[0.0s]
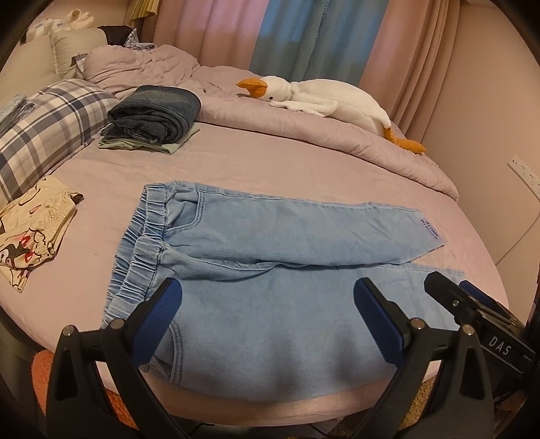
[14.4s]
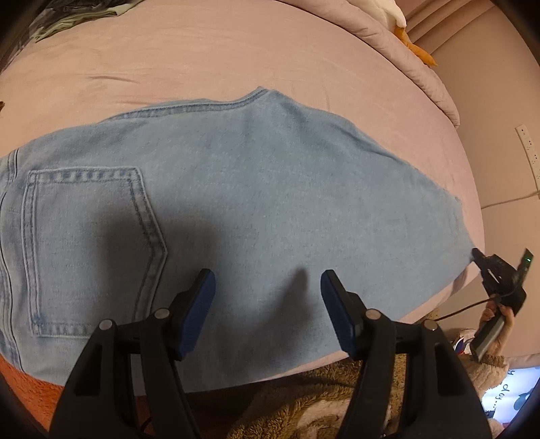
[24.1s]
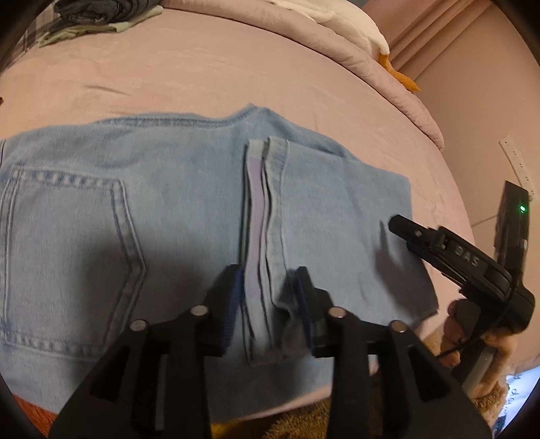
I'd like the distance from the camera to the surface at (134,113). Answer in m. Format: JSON {"result_m": 0.125}
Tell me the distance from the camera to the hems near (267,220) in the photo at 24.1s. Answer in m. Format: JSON {"result_m": 0.128}
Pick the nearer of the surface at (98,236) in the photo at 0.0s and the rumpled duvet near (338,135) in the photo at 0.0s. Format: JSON {"result": "surface at (98,236) in the photo at 0.0s"}
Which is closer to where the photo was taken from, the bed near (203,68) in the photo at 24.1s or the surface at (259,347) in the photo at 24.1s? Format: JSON {"result": "surface at (259,347) in the photo at 24.1s"}
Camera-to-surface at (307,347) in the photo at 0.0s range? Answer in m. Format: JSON {"result_m": 0.197}
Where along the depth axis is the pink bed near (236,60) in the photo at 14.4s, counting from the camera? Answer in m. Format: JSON {"result_m": 0.174}
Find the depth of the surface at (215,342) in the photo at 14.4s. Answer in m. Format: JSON {"result_m": 0.107}
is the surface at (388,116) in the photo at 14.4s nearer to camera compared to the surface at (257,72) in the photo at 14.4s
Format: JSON {"result": false}
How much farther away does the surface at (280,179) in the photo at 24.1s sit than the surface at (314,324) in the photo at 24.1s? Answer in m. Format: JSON {"result_m": 0.069}
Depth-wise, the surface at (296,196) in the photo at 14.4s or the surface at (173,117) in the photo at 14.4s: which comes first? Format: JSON {"result": "surface at (173,117) in the photo at 14.4s"}
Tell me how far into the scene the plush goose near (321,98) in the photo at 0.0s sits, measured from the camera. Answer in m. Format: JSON {"result_m": 0.721}
